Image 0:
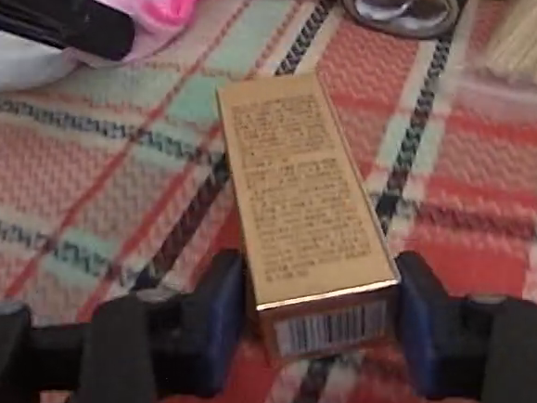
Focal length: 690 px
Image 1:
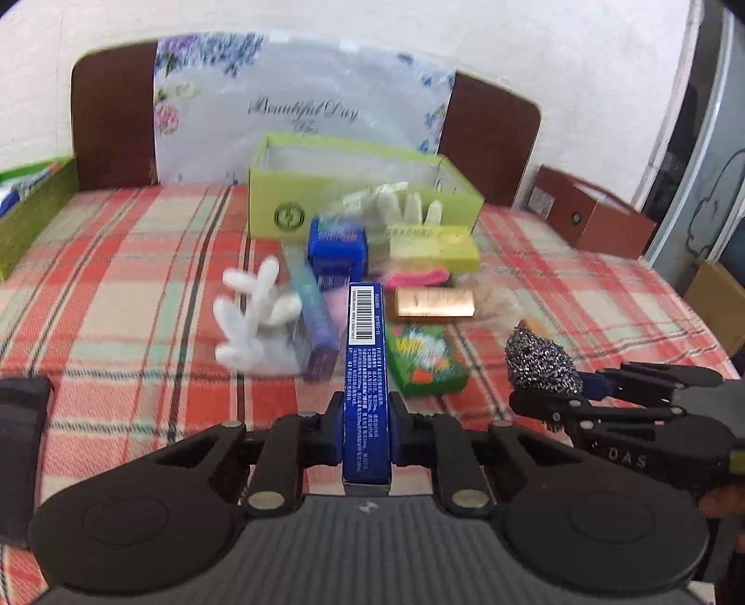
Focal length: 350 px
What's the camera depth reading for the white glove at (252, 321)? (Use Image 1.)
9.7 inches.
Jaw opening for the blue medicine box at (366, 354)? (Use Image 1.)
That'd be about 0.7 inches.
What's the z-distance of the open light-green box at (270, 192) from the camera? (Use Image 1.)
Maybe 13.5 inches.
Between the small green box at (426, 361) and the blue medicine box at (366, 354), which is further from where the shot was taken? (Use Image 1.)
The small green box lies farther out.
